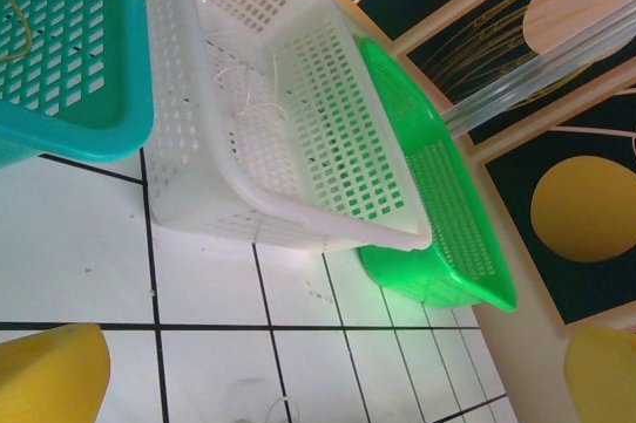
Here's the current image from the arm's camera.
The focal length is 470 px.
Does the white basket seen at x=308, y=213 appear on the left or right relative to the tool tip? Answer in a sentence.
To grasp the white basket seen at x=308, y=213, the jaws have to slide left.
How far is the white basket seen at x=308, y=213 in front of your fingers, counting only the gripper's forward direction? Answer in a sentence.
For the fingertips to be even with the white basket seen at x=308, y=213, the arm must advance 15.8 cm.
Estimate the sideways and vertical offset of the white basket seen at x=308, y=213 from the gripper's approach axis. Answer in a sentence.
The in-plane displacement from the gripper axis to the white basket seen at x=308, y=213 amounts to 1.4 cm left and 6.2 cm down.
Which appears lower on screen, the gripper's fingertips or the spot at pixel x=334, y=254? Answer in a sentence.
In the frame, the gripper's fingertips appear lower than the spot at pixel x=334, y=254.
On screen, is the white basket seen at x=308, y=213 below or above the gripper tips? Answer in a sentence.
In the photo, the white basket seen at x=308, y=213 is above the gripper tips.
